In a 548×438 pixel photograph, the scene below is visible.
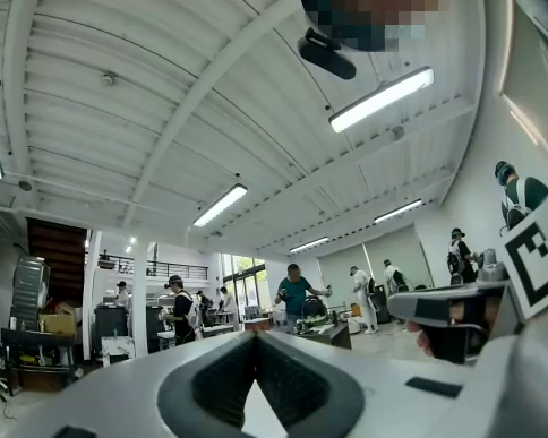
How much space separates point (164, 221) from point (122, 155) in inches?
65.51

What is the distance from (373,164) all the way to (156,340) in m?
5.04

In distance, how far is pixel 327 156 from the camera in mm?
2411

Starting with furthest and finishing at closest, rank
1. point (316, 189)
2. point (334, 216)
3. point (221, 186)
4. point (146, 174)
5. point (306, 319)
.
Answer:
point (334, 216) > point (316, 189) > point (221, 186) > point (306, 319) > point (146, 174)

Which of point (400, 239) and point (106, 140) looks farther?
point (400, 239)

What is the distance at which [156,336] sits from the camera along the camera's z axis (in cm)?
230.9

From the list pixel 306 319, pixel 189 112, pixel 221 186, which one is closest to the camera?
pixel 189 112

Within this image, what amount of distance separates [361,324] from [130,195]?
596.4 centimetres

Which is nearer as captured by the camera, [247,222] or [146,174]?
[146,174]

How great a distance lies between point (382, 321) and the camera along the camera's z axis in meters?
4.07

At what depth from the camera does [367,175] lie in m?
2.98

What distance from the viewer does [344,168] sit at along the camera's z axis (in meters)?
2.38

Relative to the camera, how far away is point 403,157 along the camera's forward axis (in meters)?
2.63

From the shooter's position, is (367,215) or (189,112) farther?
(367,215)

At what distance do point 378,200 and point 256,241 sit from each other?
3274 mm

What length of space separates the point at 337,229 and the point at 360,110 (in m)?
3.76

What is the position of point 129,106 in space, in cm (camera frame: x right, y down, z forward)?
(-129.5, -112.9, 117.0)

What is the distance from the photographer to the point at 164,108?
4.360ft

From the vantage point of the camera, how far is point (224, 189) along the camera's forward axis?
2606 millimetres

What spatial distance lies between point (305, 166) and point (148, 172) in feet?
6.85

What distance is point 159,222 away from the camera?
9.685ft

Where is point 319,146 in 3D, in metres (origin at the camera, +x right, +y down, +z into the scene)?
(0.609, -0.961, 2.222)

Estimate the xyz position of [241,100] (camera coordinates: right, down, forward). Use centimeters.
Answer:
(-27.8, -115.5, 150.2)
